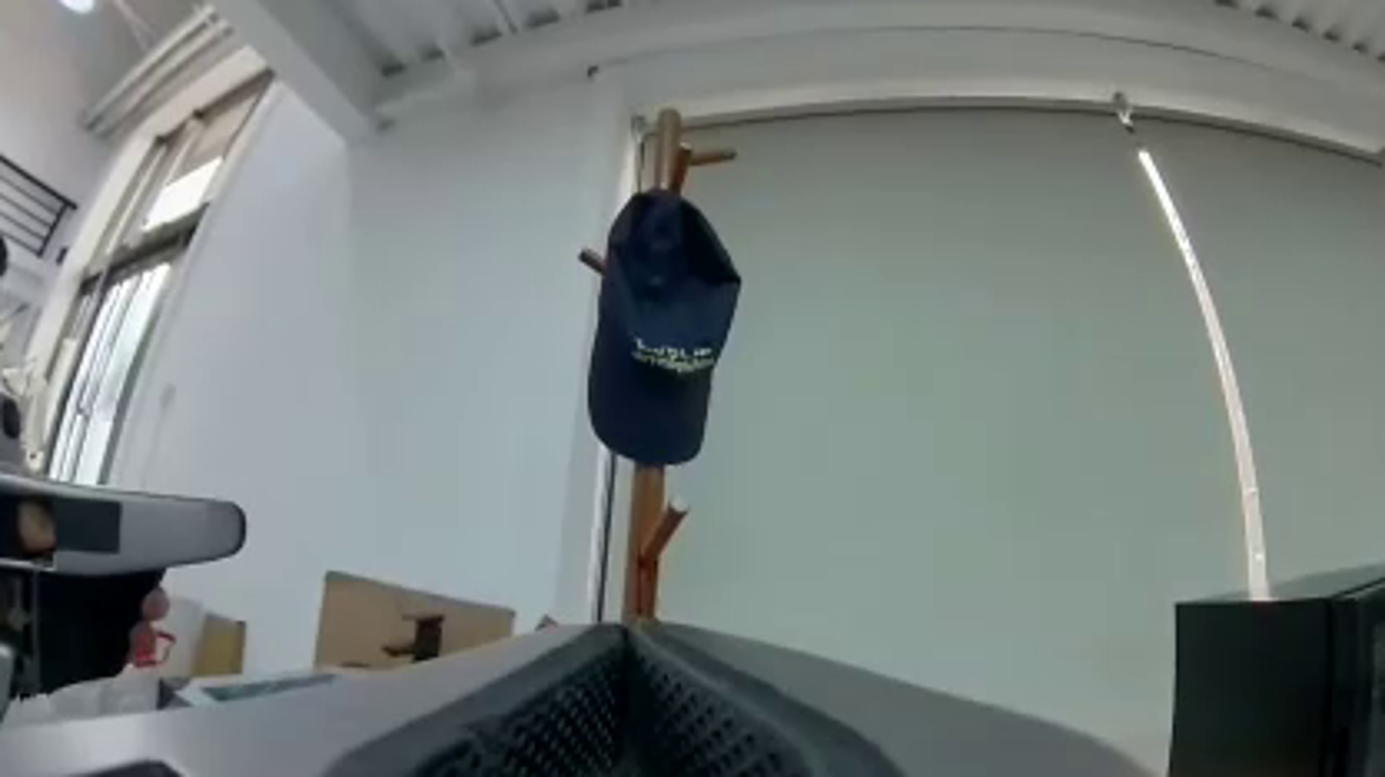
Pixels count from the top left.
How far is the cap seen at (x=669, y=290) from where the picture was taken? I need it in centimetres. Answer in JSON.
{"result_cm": 55.0}
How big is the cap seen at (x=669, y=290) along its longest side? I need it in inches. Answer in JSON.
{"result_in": 11.3}
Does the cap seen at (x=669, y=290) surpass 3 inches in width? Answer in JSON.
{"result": true}
